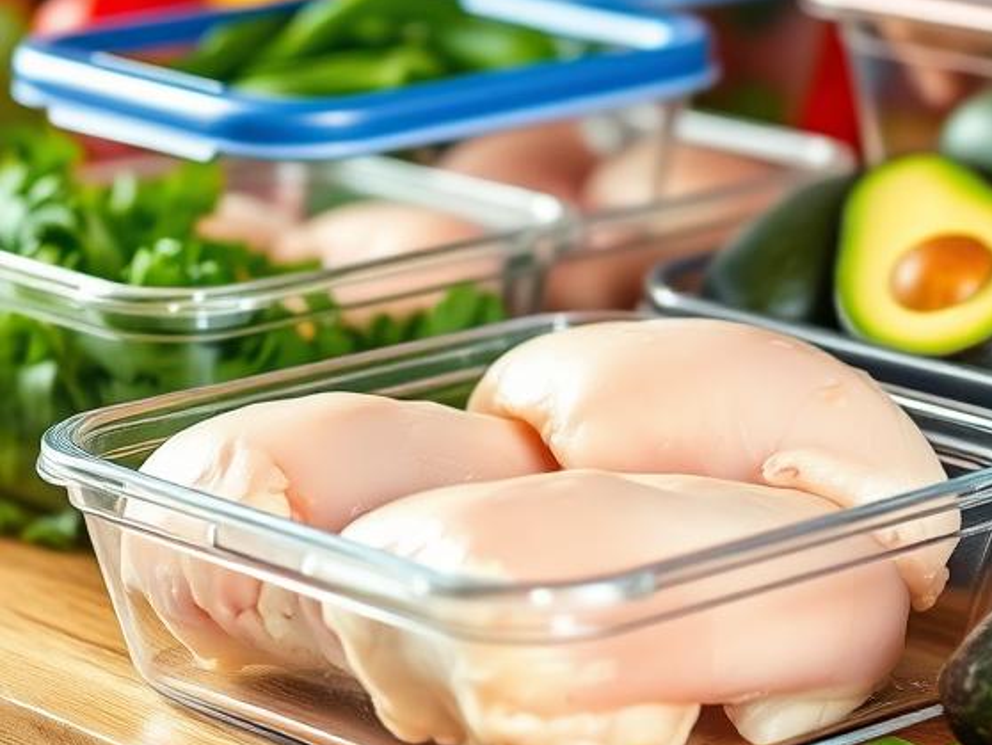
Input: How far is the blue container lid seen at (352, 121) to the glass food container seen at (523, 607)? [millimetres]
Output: 260 millimetres.
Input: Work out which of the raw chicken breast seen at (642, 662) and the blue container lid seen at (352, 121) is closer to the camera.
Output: The raw chicken breast.
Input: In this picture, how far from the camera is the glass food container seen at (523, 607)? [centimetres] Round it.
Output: 77 centimetres.
